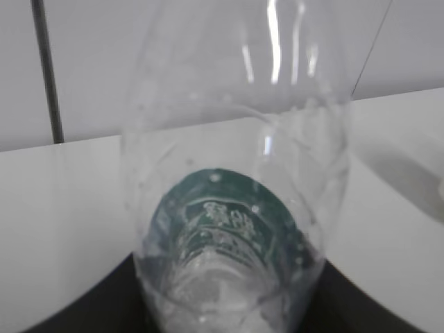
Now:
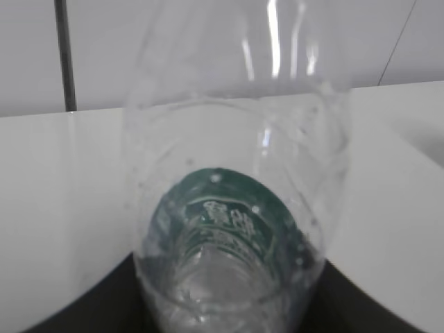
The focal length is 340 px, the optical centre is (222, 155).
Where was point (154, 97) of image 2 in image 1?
[137, 124]
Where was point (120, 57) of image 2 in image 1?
[103, 92]
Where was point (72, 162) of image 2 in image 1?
[61, 198]
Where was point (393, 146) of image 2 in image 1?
[356, 167]
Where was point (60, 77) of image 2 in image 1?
[48, 113]
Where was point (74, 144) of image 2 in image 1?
[62, 178]
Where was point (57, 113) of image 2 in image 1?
[46, 146]
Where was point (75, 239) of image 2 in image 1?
[65, 275]
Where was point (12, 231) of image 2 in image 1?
[10, 269]
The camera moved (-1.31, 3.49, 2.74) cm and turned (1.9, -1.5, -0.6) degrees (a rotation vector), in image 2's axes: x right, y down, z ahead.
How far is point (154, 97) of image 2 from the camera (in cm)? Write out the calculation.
In image 1: (137, 124)
Lens distortion: small
With the camera's turn undone = (137, 124) rotated by (-1.9, 1.5, 0.6) degrees = (147, 135)
Parallax in y = 135 - 97 = 38 px
Pixels from centre = 135 - 155 = -20 px
Depth = (focal length * move down - pixels from centre * move ahead) / parallax = (340 * 3.49 - (-20) * 2.74) / 38 = (1186.6 - (-54.8)) / 38 = 1241.4 / 38 = 32.7 cm
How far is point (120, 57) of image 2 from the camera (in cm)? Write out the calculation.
In image 1: (103, 92)
Lens distortion: small
With the camera's turn undone = (103, 92) rotated by (-1.9, 1.5, 0.6) degrees = (114, 103)
Parallax in y = 103 - 57 = 46 px
Pixels from centre = 103 - 155 = -52 px
Depth = (focal length * move down - pixels from centre * move ahead) / parallax = (340 * 3.49 - (-52) * 2.74) / 46 = (1186.6 - (-142.48)) / 46 = 1329.08 / 46 = 28.9 cm
